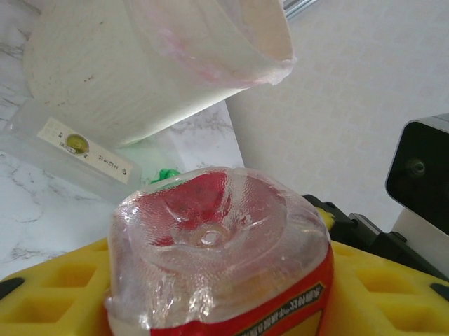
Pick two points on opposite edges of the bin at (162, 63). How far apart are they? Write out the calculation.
True size ≈ 34.5 cm
Edge pixels: (24, 73), (290, 73)
Size in pixels = 290 - 24 = 266 px
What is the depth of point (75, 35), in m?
0.283
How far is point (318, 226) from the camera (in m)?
0.068
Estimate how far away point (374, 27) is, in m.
0.637
